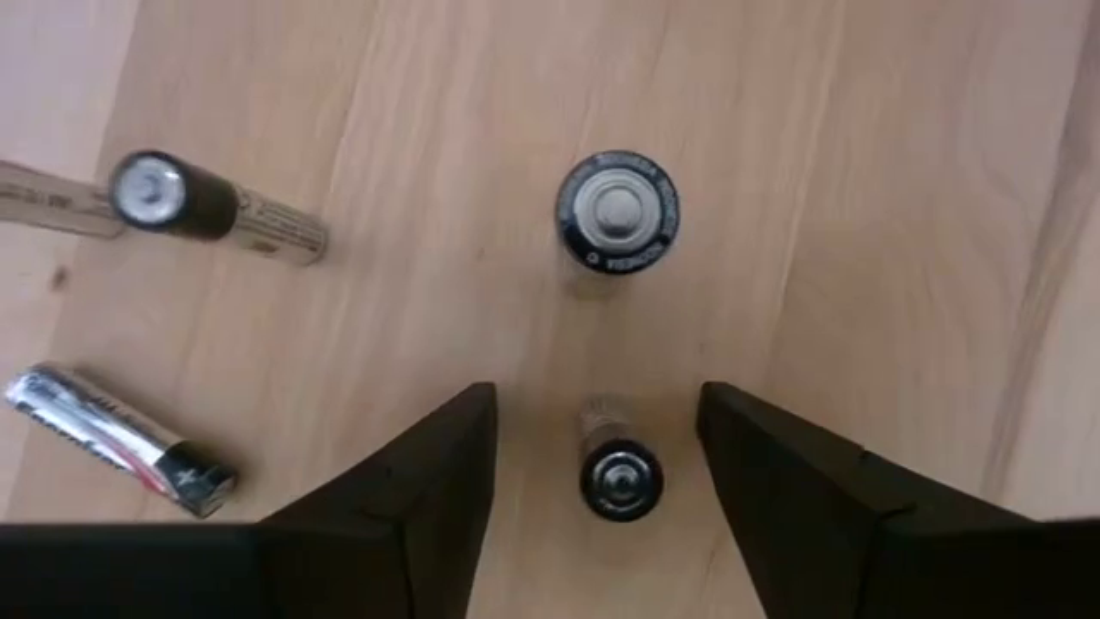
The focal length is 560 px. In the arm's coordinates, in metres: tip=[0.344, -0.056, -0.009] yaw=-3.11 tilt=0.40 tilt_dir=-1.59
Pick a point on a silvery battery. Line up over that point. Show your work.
Silvery battery: pixel (52, 203)
Spot straight below the gripper: (606, 412)
Gap right in the image ~ -0.102 m
Gap up in the image ~ 0.039 m
Image right, in the arm's axes = (cos(yaw), sin(yaw)) = (cos(-3.11), sin(-3.11)) = (-1.000, -0.032)
Image up, in the arm's axes = (-sin(yaw), cos(yaw)) = (0.032, -1.000)
Move = gap right * image right + gap up * image up = -0.102 * (-1.000, -0.032) + 0.039 * (0.032, -1.000) = (0.103, -0.036) m
Target = tip + move = (0.344, -0.056) + (0.103, -0.036) = (0.447, -0.092) m
Distance to move = sqrt(0.103**2 + (-0.036)**2) = 0.109 m
Lined up before the move (within 0.02 m)? 0.109 >= 0.02, so no
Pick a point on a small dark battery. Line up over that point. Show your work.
Small dark battery: pixel (616, 196)
Spot straight below the gripper: (606, 412)
Gap right in the image ~ -0.004 m
Gap up in the image ~ 0.030 m
Image right, in the arm's axes = (cos(yaw), sin(yaw)) = (cos(-3.11), sin(-3.11)) = (-1.000, -0.032)
Image up, in the arm's axes = (-sin(yaw), cos(yaw)) = (0.032, -1.000)
Move = gap right * image right + gap up * image up = -0.004 * (-1.000, -0.032) + 0.030 * (0.032, -1.000) = (0.005, -0.030) m
Target = tip + move = (0.344, -0.056) + (0.005, -0.030) = (0.349, -0.086) m
Distance to move = sqrt(0.005**2 + (-0.030)**2) = 0.030 m
Lined up before the move (within 0.02 m)? 0.030 >= 0.02, so no
